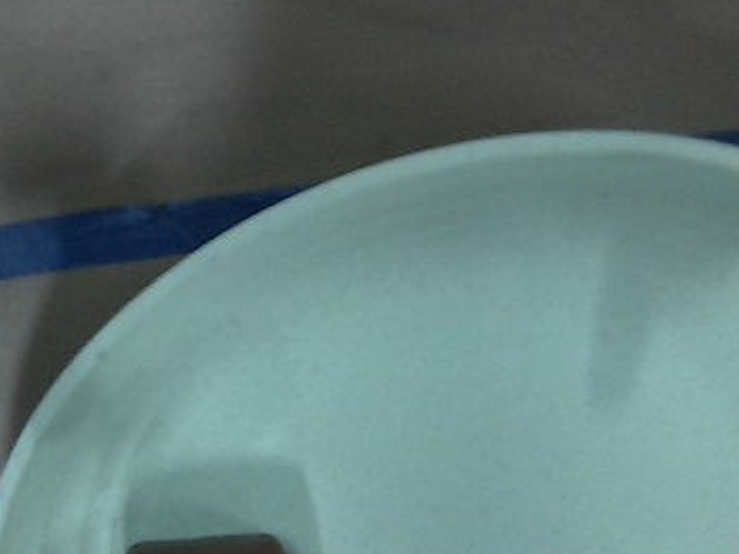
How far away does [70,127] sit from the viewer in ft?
0.520

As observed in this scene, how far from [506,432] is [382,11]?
8.5cm

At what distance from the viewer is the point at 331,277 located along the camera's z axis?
0.172 metres

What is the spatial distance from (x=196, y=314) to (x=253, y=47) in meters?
0.046

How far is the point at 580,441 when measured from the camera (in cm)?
19.7

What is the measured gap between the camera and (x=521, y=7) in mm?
162

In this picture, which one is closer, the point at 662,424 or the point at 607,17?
the point at 607,17

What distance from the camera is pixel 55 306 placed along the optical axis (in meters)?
0.171

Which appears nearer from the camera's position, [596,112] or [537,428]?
[596,112]

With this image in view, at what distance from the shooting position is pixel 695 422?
0.651ft

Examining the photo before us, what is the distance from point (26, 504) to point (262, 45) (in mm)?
87

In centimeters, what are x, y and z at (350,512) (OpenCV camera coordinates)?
(-0.4, 4.7, 19.6)

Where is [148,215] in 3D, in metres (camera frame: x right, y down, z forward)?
(-0.038, -0.011, 0.167)

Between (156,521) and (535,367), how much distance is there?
0.261ft

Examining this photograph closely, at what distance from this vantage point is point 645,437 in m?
0.198

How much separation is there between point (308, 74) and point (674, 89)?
0.063 metres

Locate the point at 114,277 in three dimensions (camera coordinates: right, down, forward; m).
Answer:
(-0.045, 0.000, 0.171)

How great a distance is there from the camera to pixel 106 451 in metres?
0.175

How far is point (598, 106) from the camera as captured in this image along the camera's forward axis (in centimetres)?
17.2

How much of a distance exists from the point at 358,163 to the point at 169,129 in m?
0.033

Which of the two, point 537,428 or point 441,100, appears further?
point 537,428
